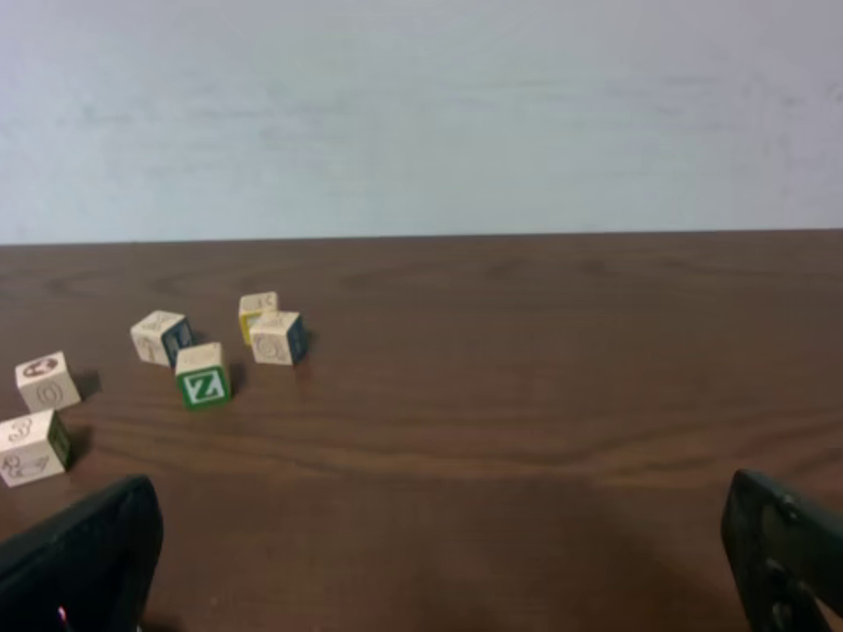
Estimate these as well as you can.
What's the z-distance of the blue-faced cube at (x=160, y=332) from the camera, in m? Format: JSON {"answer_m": 0.417}
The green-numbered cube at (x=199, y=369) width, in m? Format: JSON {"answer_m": 0.030}
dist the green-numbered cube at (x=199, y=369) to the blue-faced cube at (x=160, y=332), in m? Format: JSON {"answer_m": 0.068}
